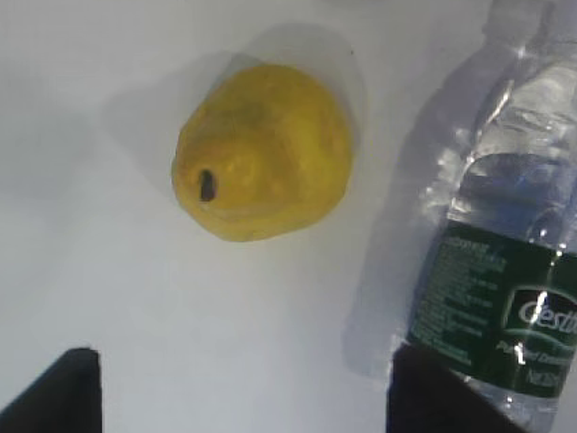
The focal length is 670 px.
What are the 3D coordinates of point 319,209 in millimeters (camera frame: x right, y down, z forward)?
(12, -3, 264)

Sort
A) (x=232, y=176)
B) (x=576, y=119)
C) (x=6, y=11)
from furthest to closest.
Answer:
(x=6, y=11) > (x=576, y=119) > (x=232, y=176)

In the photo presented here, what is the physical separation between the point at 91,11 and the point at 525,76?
0.196 metres

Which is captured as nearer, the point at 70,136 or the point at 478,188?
the point at 478,188

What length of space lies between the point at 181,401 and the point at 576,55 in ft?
0.736

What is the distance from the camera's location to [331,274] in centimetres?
31.2

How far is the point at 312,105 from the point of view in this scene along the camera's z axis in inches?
10.03

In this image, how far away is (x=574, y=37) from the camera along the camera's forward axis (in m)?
0.267

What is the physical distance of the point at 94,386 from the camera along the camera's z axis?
109 millimetres

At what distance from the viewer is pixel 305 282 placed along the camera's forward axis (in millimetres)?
312

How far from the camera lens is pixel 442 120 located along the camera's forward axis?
1.006 ft

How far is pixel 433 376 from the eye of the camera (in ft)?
0.351

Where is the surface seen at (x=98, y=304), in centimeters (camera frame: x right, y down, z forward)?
(-9.1, 4.2, 31.4)

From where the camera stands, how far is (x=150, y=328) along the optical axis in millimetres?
314

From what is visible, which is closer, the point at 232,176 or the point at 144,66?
the point at 232,176

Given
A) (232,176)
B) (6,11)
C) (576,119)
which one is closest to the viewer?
(232,176)

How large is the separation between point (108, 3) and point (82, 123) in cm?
5.6

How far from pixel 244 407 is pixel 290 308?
53mm

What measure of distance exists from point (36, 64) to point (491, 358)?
0.233m

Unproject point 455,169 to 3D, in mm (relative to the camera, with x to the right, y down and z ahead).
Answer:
(74, -21, 308)

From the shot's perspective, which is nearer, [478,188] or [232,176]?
[232,176]

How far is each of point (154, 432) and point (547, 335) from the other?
181 mm

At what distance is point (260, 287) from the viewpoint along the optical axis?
0.313 metres
